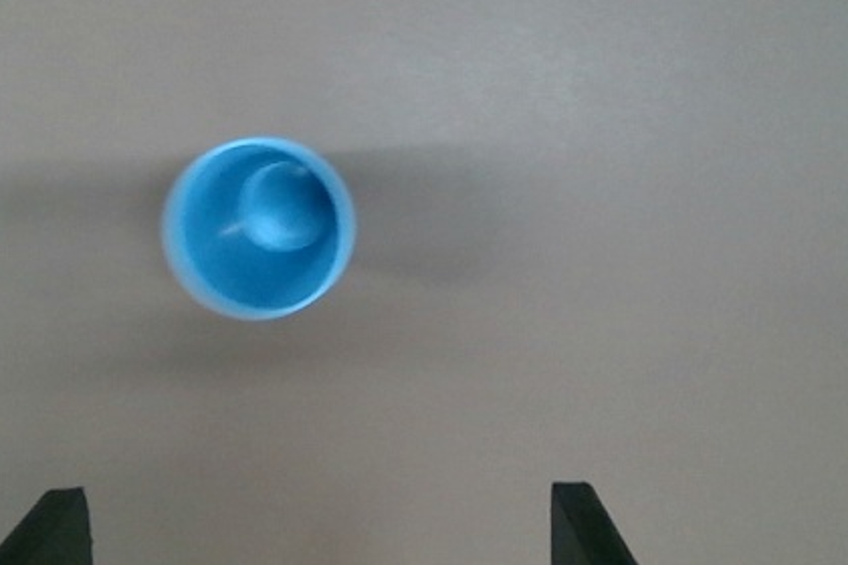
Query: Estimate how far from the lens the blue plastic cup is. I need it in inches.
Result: approx. 17.8 inches
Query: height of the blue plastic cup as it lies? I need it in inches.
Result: approx. 3.7 inches
